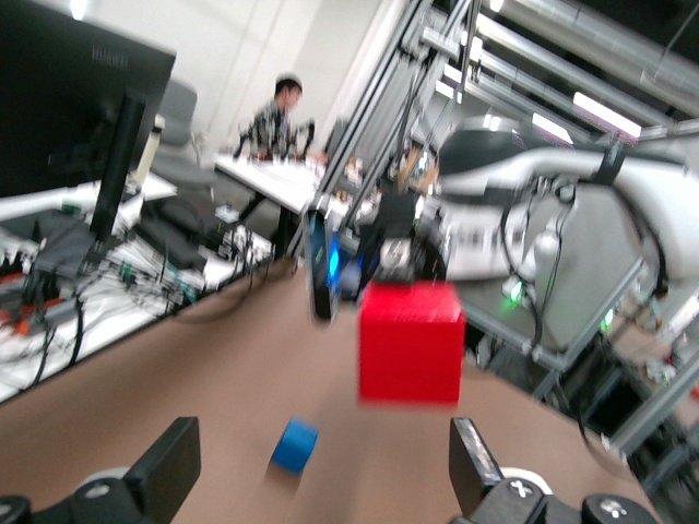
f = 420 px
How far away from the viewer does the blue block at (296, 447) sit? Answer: Around 0.617 m.
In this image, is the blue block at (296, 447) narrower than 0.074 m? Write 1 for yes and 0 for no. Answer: 1
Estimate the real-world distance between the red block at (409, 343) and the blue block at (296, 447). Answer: They're about 0.409 m apart.
